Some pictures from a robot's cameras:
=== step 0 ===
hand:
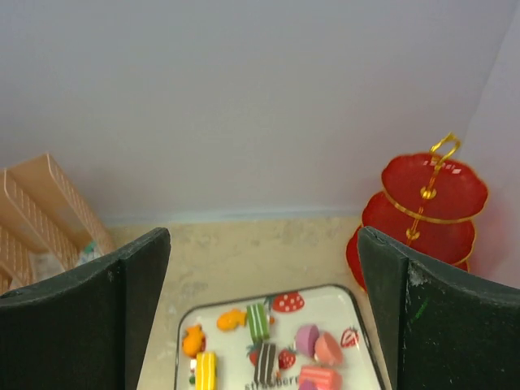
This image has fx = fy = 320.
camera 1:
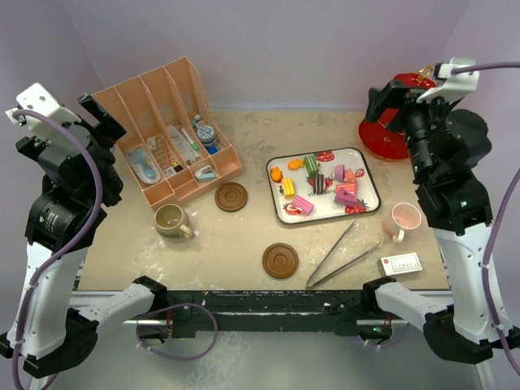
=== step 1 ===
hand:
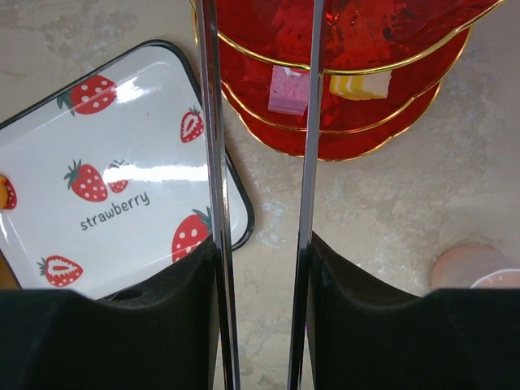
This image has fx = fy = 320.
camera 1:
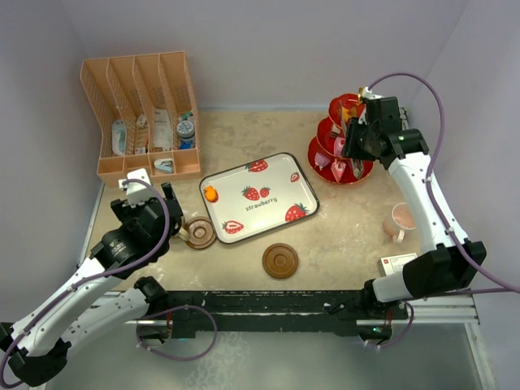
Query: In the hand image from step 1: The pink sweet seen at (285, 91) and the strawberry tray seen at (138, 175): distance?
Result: About 26.2 cm.
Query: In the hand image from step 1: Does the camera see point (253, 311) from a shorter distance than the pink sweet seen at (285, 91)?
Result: Nope.
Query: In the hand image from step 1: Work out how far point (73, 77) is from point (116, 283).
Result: About 27.4 cm.
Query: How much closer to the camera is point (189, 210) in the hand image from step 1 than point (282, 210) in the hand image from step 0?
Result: 41.7 cm.
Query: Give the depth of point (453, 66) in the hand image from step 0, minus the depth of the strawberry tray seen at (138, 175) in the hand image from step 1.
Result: 14.8 cm.
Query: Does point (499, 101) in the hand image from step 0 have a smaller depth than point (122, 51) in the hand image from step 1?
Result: Nope.
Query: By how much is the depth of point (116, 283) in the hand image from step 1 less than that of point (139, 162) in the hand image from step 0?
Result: 30.3 cm.
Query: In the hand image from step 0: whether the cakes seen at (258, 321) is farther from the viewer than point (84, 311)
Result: Yep.
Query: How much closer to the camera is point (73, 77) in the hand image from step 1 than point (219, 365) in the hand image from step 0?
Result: 18.1 cm.
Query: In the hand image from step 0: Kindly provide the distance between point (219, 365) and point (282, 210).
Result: About 38.6 cm.
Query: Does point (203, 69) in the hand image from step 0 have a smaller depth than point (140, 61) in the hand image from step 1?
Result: Nope.
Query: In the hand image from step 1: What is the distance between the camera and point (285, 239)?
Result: About 39.4 cm.
